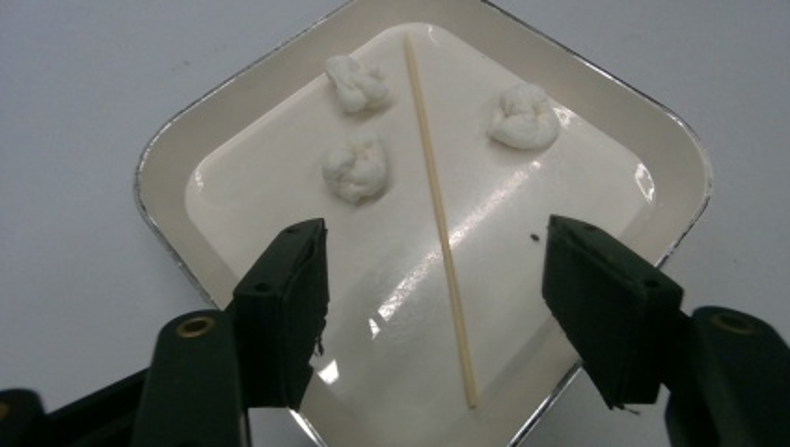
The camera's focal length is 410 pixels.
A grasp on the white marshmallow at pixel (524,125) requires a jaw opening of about 23 millimeters.
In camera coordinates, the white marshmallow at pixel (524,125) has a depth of 144 millimeters.
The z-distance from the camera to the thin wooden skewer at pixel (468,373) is 120 millimeters.
